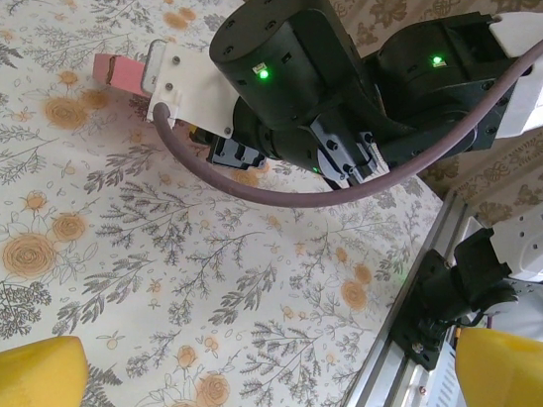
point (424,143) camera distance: 227mm
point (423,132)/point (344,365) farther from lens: Point (344,365)
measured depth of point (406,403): 438mm
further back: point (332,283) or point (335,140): Point (332,283)
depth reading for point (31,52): 436mm
